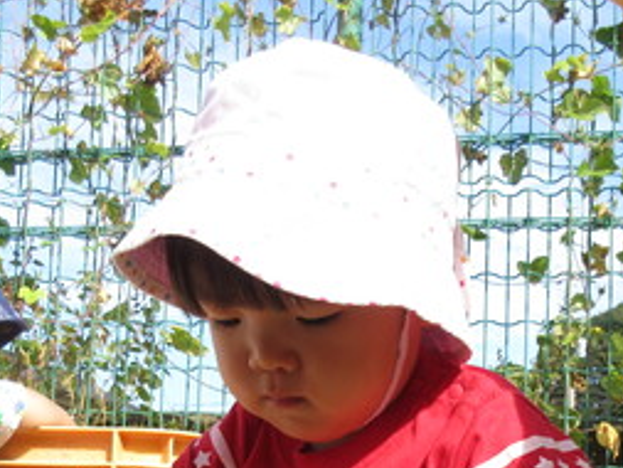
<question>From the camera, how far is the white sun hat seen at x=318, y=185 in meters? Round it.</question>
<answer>1.2</answer>
